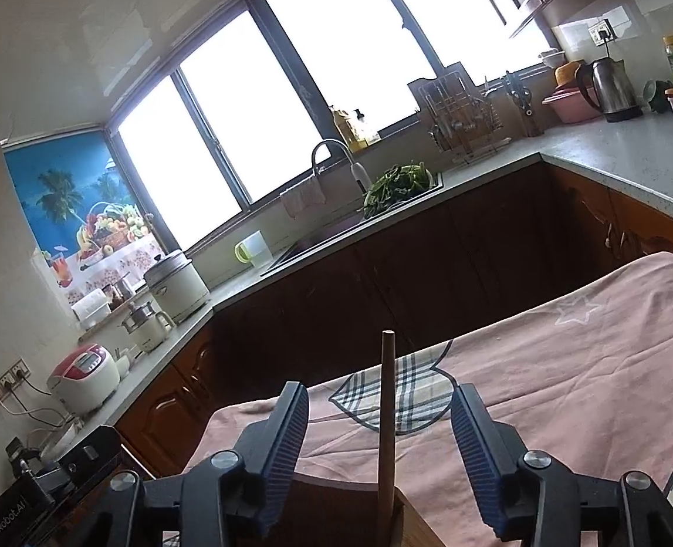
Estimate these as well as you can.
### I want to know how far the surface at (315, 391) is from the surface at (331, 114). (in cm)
165.3 centimetres

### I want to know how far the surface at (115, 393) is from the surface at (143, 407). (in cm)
19.0 centimetres

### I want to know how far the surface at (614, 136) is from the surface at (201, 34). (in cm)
218.8 centimetres

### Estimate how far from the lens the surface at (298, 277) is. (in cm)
136.2 centimetres

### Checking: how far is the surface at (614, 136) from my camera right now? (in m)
0.728 metres

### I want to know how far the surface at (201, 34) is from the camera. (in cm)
175.3 centimetres

